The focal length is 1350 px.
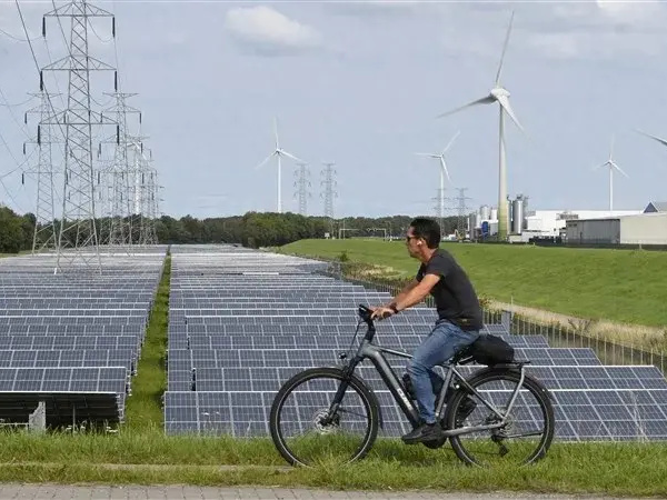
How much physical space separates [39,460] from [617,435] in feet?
55.5

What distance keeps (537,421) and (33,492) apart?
4675mm

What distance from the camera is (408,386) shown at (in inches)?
495

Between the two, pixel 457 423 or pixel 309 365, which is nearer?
pixel 457 423

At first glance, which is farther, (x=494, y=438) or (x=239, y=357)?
(x=239, y=357)

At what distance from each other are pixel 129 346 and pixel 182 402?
12.0m

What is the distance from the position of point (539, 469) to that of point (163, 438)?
3.91 meters

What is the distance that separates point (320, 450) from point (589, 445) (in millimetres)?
3035

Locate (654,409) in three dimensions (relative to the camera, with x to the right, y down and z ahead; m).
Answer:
(7.02, 3.49, 29.37)

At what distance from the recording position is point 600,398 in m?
29.5

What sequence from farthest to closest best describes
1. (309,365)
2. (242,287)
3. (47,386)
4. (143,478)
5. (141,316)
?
(242,287), (141,316), (309,365), (47,386), (143,478)

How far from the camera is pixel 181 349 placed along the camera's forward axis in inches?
1592

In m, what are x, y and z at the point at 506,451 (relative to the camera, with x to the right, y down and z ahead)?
(1.65, 1.92, 12.82)

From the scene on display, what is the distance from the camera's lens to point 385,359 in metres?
12.6

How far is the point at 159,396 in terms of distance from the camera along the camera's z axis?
41.0 metres

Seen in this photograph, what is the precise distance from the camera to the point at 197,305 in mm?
57108

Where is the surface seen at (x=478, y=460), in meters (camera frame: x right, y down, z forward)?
(1.35, 1.97, 12.56)

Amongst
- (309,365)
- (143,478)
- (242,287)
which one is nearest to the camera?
(143,478)

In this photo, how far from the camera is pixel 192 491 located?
11.1 metres

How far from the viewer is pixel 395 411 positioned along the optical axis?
26.1 meters

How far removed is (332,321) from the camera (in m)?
48.4

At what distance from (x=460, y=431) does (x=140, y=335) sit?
35.0 metres
